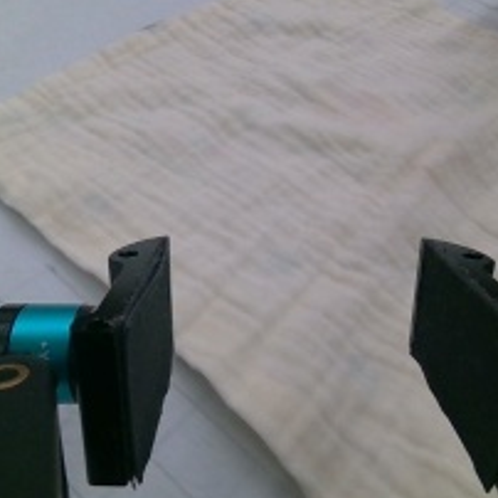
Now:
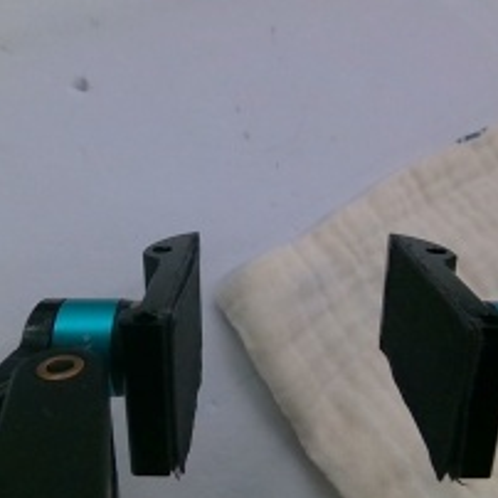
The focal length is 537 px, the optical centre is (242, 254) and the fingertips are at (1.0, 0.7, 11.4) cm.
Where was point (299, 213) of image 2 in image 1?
[12, 87]
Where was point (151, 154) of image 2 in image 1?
out of view
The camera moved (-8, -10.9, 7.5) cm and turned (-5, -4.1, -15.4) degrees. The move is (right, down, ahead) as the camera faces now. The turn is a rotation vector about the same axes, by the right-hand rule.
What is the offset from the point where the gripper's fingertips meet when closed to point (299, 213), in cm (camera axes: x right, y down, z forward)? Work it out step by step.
Same point in image 1: (12, 87)
Lens distortion: small
Without the rotation = (12, 87) rotated by (5, 4.1, 15.4) degrees = (107, -12)
Disparity in y = -12 - 213 = -225 px
Pixels from centre = -12 - 254 = -266 px
Depth = (focal length · move down - pixels from centre · move ahead) / disparity = (537 · (-10.9) - (-266) · 7.5) / (-225) = (-5853.3 - (-1995)) / (-225) = -3858.3 / (-225) = 17.1 cm
Right of the camera = (x - centre x) · depth / focal length = (299 - 242) · 17.1 / 537 = 1.8 cm
Down from the camera = (y - centre y) · depth / focal length = (213 - 254) · 17.1 / 537 = -1.3 cm
Offset = (right, down, depth) - fingertips = (1.8, -1.3, 17.1) - (1.0, 0.7, 11.4) = (0.8, -2.0, 5.7) cm
Between the fingers? no
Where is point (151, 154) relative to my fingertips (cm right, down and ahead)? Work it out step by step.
Same point in image 1: out of view, so can't triangulate
Estimated depth ≈ 17.3 cm
Right of the camera = (x - centre x) · depth / focal length = (151 - 242) · 17.3 / 537 = -2.9 cm
Down from the camera = (y - centre y) · depth / focal length = (154 - 254) · 17.3 / 537 = -3.2 cm
Offset = (right, down, depth) - fingertips = (-2.9, -3.2, 17.3) - (1.0, 0.7, 11.4) = (-3.9, -3.9, 5.9) cm
Between the fingers? no
